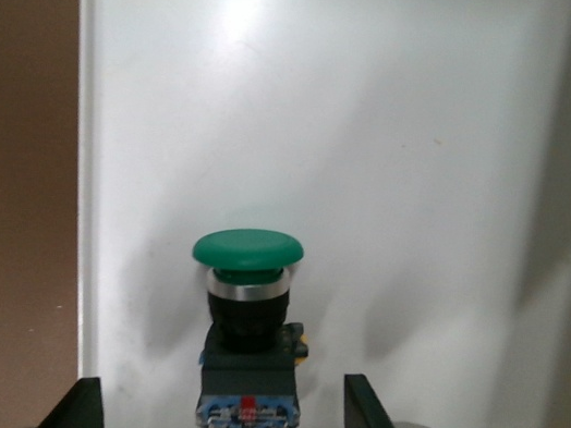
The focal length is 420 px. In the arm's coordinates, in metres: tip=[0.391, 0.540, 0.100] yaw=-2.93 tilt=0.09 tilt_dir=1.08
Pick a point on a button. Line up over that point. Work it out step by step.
Button: at (247, 338)
Where the gripper would land: (223, 384)
Offset right in the image ≈ 0.011 m
Offset up in the image ≈ 0.026 m
Image right, in the arm's axes = (cos(yaw), sin(yaw)) = (cos(-2.93), sin(-2.93)) = (-0.978, -0.210)
Image up, in the arm's axes = (-sin(yaw), cos(yaw)) = (0.210, -0.978)
Move = offset right · image right + offset up · image up = 0.011 · (-0.978, -0.210) + 0.026 · (0.210, -0.978) = (-0.005, -0.028) m
New position = tip + move = (0.391, 0.540) + (-0.005, -0.028) = (0.386, 0.512) m
Length of the move = √((-0.005)² + (-0.028)²) = 0.028 m
Already lined up (within 0.02 m)? 0.028 ≥ 0.02, so no
